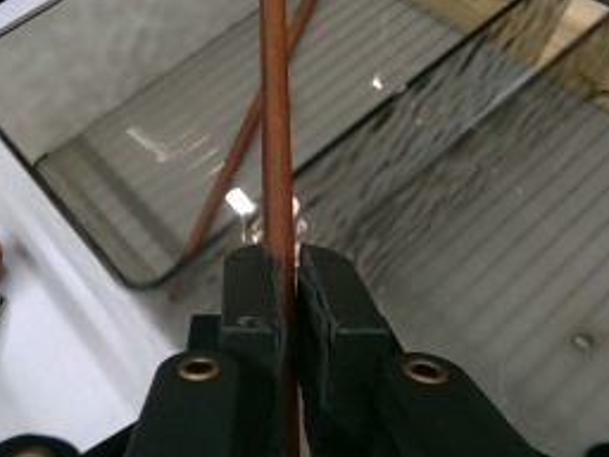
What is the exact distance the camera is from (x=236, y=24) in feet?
1.073

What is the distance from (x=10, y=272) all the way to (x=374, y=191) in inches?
7.24

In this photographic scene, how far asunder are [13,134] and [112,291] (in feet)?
0.334

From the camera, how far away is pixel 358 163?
20.7 cm

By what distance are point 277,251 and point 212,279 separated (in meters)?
0.094

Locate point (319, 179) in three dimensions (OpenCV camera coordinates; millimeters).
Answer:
(5, -17, 190)

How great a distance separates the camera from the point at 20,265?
0.247 meters

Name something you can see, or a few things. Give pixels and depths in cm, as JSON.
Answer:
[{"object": "reddish-brown wooden chopstick", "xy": [274, 105], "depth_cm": 10.7}]

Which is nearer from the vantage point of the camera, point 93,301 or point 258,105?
point 93,301

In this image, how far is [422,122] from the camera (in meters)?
0.230

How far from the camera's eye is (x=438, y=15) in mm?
327

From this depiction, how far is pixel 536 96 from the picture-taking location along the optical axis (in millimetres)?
224

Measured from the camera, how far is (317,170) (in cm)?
18.5

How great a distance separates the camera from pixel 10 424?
207mm

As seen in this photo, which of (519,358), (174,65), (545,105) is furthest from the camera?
(174,65)

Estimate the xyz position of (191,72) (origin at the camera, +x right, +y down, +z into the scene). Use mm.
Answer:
(-68, -94, 308)

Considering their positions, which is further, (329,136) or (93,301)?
(329,136)

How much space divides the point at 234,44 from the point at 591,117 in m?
0.199
